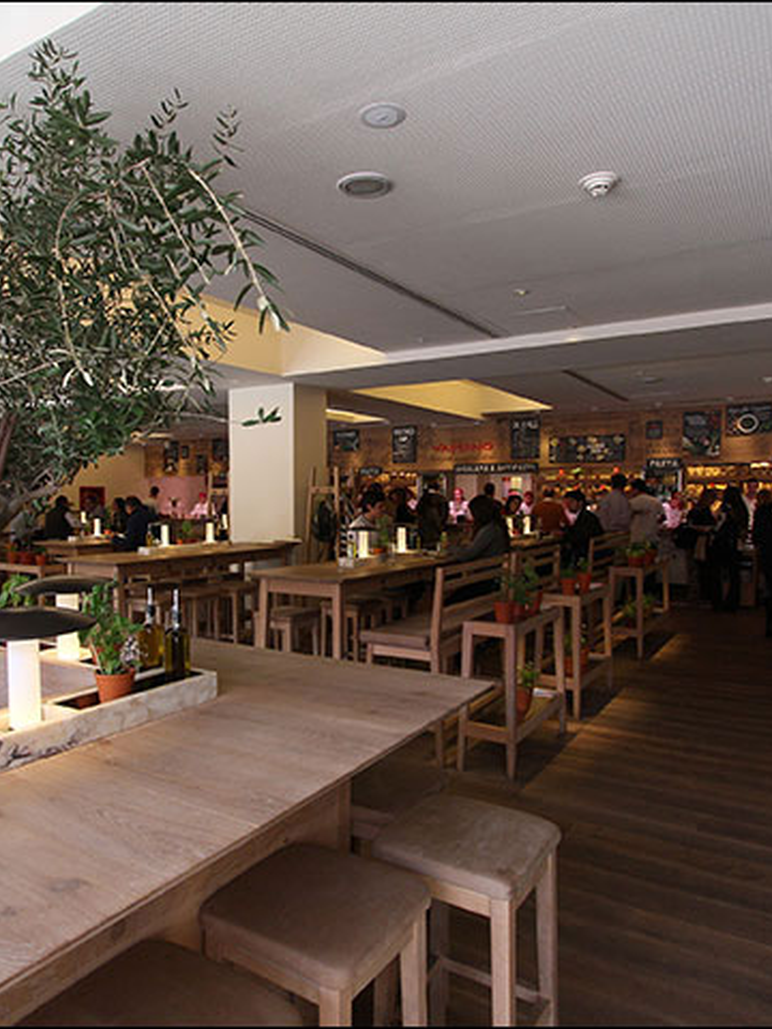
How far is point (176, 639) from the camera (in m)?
2.117
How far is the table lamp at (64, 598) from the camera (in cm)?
212.5
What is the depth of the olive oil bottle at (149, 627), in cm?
215.8
